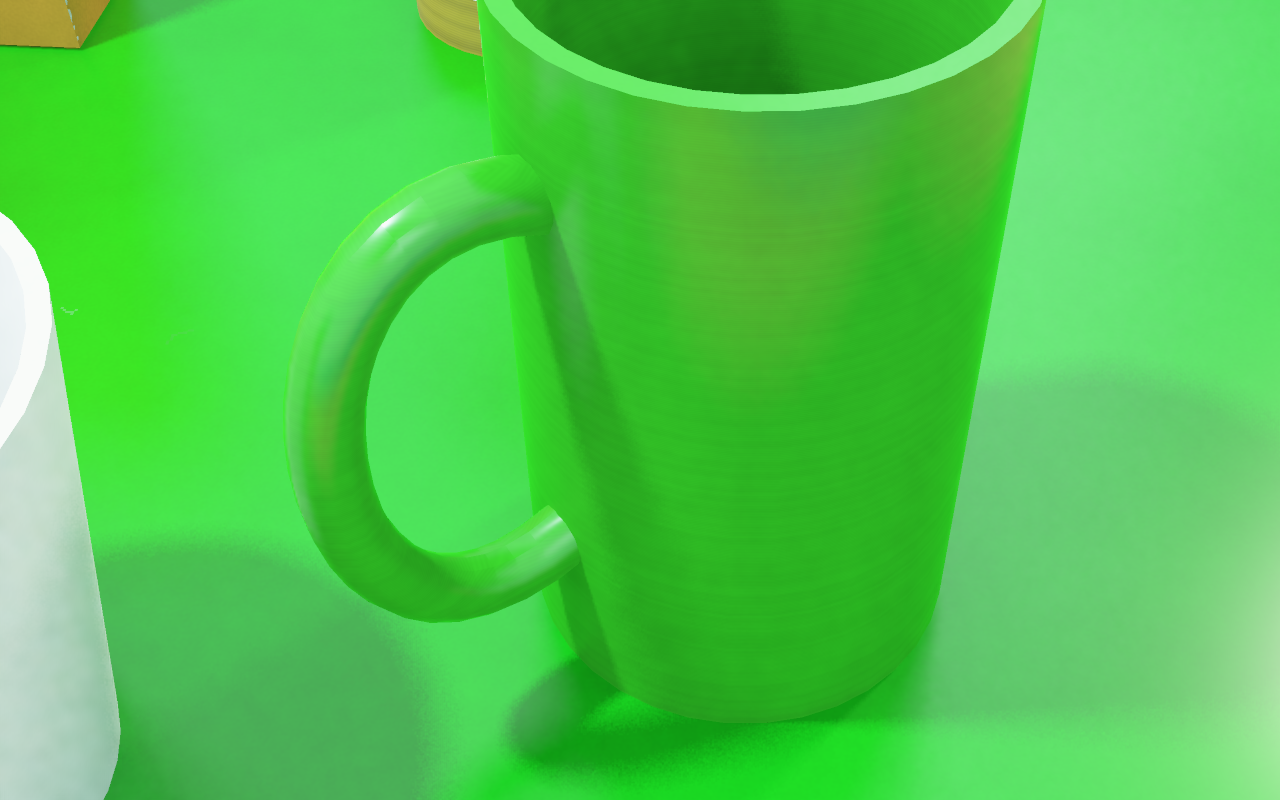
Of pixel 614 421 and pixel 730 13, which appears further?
pixel 730 13

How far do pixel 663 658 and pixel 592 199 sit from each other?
0.084 meters

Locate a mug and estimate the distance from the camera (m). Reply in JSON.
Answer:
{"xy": [701, 334], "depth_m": 0.189}

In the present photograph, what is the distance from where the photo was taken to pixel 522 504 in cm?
27.9

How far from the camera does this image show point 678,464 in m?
0.206

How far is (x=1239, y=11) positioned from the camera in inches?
15.08

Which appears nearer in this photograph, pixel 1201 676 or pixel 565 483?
pixel 565 483

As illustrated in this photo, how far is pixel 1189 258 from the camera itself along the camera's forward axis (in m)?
0.320

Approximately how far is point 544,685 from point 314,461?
0.246ft

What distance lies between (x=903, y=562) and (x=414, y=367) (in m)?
0.113

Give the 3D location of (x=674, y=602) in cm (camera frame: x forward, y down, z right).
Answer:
(22.8, 2.9, 0.5)

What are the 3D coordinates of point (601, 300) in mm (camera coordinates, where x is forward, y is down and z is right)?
(192, -12, -5)

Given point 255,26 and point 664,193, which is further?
point 255,26

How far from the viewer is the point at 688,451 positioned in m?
0.204

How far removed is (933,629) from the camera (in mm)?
258

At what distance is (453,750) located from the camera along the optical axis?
0.802 ft

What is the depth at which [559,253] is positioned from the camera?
192mm

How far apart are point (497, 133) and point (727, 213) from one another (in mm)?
36
